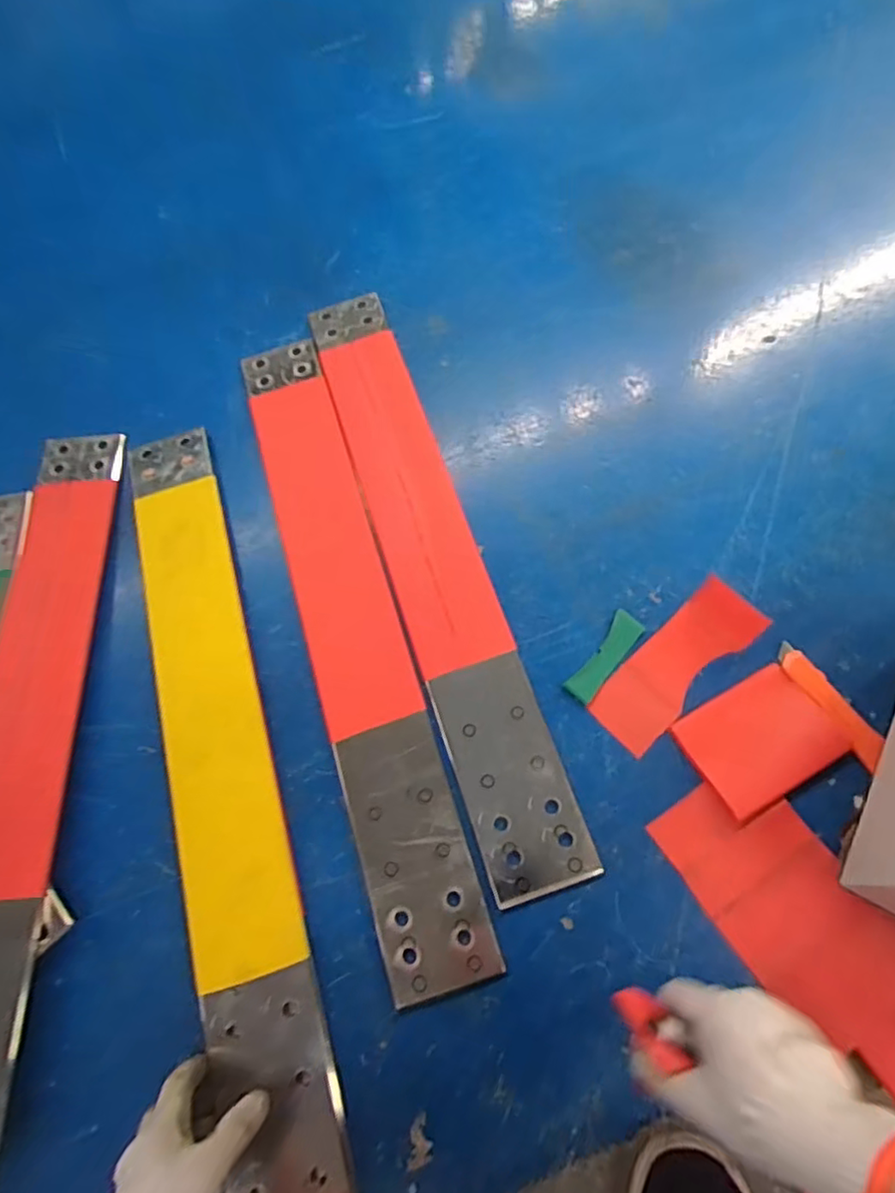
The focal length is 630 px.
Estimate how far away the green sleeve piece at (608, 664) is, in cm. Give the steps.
Opposite edges: (634, 617), (575, 700)
Physical size: about 10.0 cm
Size in the image = sqrt((634 - 575)^2 + (700 - 617)^2) = 102 px
Depth = focal length * physical size / size in the image = 630 * 10.0 / 102 = 61.8 cm
